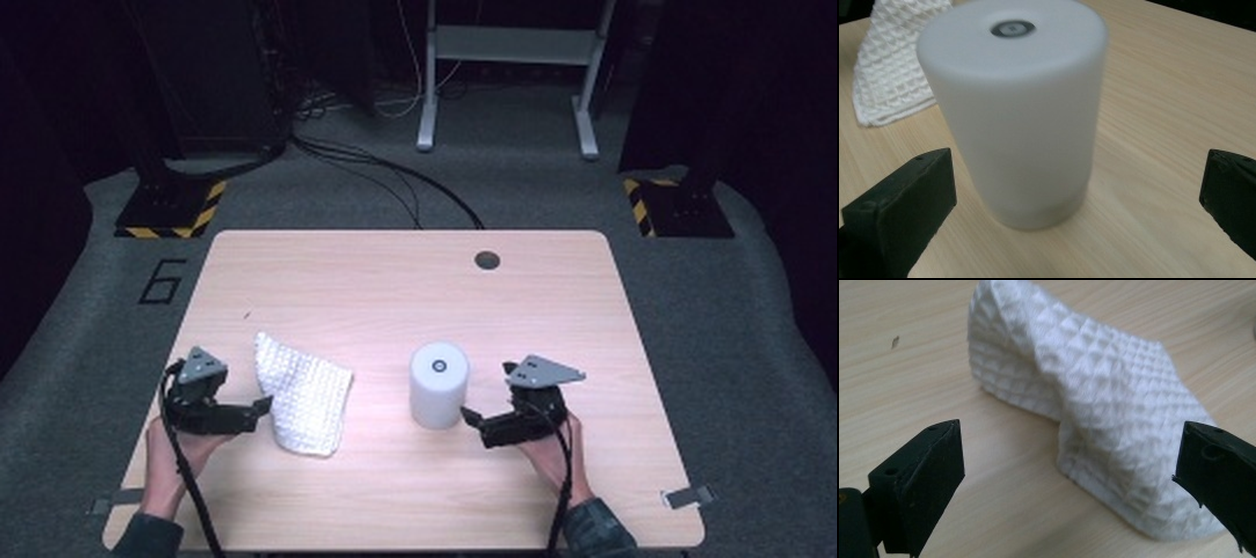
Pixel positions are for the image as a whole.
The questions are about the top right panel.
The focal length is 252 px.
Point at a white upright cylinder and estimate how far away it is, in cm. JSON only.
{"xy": [1017, 104], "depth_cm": 9.8}
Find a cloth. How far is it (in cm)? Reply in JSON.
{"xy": [890, 63], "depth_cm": 26.3}
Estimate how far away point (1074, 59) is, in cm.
9.8
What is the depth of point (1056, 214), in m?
0.163
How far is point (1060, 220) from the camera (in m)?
0.171
